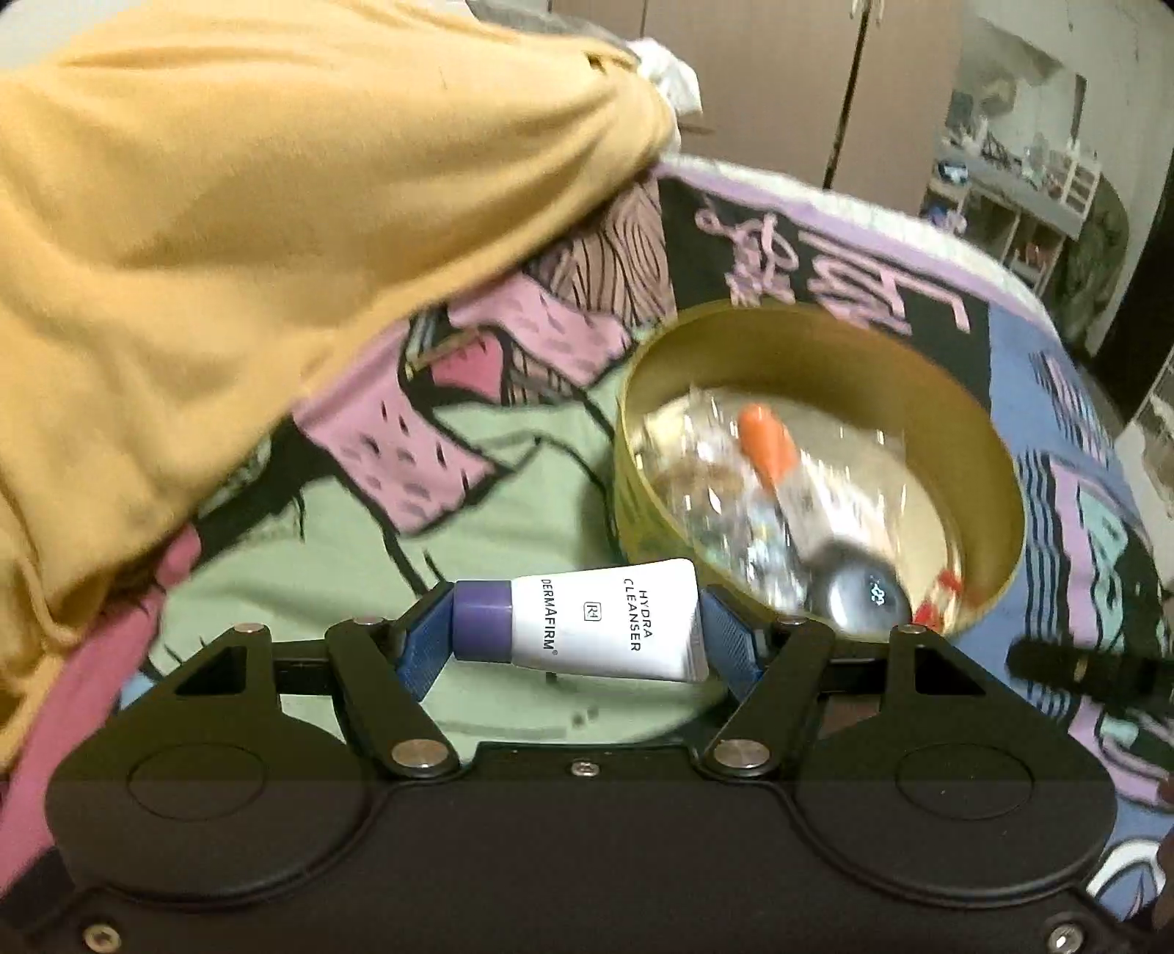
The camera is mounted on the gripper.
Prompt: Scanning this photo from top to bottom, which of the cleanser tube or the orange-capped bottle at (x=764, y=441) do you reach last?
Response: The cleanser tube.

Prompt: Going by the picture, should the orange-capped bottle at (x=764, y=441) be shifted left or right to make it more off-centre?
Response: Right.

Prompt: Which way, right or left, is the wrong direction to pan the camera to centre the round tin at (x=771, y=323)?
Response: Left.

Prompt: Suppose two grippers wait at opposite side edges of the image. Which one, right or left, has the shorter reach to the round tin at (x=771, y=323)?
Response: Right.

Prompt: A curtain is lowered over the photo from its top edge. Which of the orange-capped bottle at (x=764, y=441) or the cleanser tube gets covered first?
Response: The orange-capped bottle.

